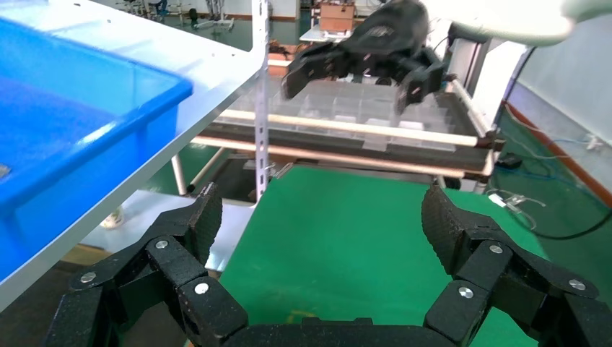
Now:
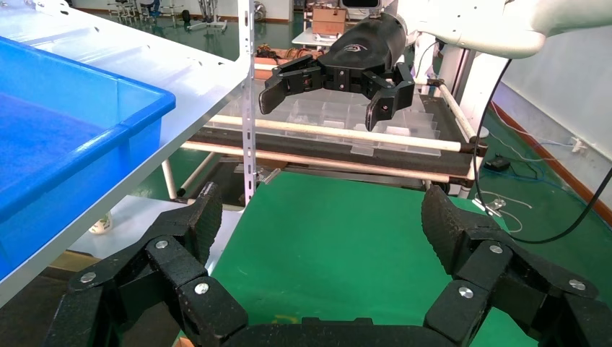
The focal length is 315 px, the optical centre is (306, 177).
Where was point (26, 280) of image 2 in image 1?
[43, 269]
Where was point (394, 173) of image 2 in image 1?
[407, 169]
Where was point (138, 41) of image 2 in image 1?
[150, 32]
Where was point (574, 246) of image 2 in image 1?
[589, 245]
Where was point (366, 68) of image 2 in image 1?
[392, 52]
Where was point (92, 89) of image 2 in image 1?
[106, 76]
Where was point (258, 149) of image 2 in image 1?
[270, 144]
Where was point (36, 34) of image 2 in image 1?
[47, 26]
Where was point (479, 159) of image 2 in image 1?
[496, 154]
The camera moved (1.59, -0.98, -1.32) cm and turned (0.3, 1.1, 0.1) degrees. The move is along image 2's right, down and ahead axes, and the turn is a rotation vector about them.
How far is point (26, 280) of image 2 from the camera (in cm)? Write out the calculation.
In image 1: (43, 269)
Lens distortion: small
Without the rotation = (43, 269) rotated by (-0.3, -1.1, -0.1) degrees = (32, 273)
Disparity in y = 273 - 280 = -7 px, too small to triangulate
Depth by eye ≈ 22.4 cm
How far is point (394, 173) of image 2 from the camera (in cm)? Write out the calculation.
In image 1: (407, 169)
Lens distortion: small
Without the rotation = (407, 169) rotated by (-0.3, -1.1, -0.1) degrees = (400, 171)
Disparity in x = 400 - 394 = 6 px, too small to triangulate
Depth by eye ≈ 98.0 cm
